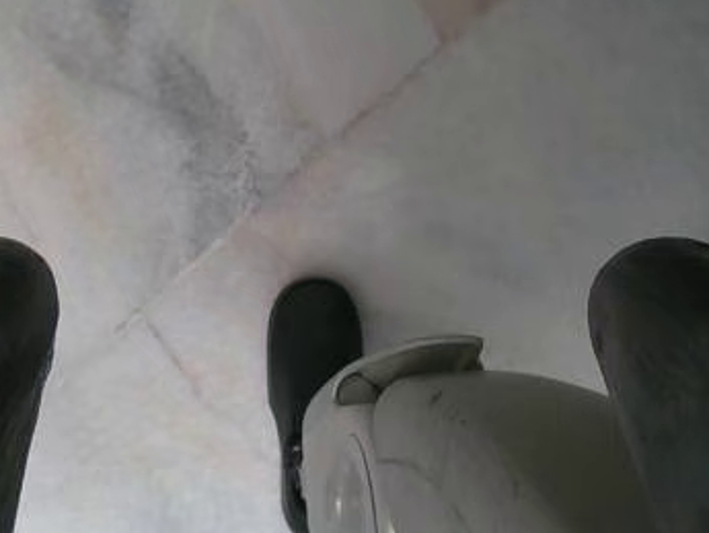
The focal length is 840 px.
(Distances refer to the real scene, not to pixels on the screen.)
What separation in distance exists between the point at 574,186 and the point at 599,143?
0.04 m

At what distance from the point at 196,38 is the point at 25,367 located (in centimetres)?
53.2

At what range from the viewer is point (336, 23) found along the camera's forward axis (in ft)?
1.94

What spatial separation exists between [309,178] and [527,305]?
0.18 m

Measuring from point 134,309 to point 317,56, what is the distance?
22.2cm

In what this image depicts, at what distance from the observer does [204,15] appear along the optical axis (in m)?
0.58

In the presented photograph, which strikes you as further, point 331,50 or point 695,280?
point 331,50

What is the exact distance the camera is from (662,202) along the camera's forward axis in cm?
63.0

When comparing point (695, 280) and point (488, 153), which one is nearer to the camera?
point (695, 280)

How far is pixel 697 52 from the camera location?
62.1 cm

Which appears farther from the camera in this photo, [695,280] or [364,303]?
[364,303]

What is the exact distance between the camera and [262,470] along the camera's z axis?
2.033ft

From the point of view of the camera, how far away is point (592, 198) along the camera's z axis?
2.046 feet

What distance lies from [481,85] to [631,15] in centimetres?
11.6

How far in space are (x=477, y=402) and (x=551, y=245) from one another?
0.43 meters

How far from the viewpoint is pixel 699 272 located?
9.2 cm

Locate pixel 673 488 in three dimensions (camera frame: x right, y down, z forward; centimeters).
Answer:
(3.2, 2.2, 9.0)

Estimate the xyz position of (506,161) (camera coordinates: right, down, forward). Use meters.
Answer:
(0.107, -0.075, 0.614)

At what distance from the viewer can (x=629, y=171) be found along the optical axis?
62.4 centimetres

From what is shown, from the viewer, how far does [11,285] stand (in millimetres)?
86

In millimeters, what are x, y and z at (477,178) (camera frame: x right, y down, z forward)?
(86, -63, 613)
